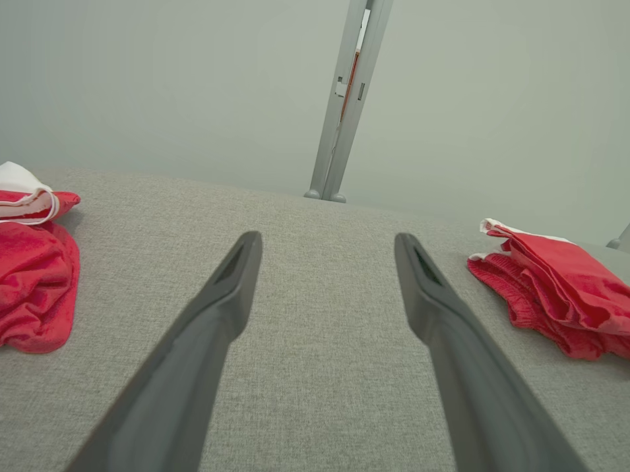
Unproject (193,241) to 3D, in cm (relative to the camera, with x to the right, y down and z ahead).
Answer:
(-11.4, 0.5, 30.5)

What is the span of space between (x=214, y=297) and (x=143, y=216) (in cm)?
29.1

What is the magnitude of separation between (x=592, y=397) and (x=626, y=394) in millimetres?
42

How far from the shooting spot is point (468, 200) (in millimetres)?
854

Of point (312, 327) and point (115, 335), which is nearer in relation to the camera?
point (115, 335)

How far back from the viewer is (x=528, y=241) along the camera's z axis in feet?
1.069

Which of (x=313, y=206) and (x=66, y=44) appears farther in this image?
(x=66, y=44)

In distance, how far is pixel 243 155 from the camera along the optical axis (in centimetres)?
71.9

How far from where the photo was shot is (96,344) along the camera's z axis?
20.4 cm

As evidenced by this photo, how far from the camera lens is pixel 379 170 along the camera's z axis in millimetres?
777

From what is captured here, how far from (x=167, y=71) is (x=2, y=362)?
58.9cm

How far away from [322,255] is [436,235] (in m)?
0.185

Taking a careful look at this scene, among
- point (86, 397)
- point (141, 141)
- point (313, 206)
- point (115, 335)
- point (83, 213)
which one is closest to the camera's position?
point (86, 397)

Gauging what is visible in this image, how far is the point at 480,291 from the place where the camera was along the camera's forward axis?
0.330m

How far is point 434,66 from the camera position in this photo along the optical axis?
0.659 meters

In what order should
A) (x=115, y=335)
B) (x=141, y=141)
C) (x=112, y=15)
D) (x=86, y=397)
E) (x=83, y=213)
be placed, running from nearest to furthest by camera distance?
(x=86, y=397), (x=115, y=335), (x=83, y=213), (x=112, y=15), (x=141, y=141)

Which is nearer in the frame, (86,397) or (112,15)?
(86,397)

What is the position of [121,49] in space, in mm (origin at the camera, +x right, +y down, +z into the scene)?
(-359, -347, 579)

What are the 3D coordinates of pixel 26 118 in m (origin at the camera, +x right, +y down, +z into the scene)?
(-0.580, -0.235, 0.622)

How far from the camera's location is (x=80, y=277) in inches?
9.63

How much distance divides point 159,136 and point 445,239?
59.8 cm

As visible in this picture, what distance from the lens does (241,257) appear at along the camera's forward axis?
91 mm

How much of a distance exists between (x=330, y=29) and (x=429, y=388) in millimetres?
630
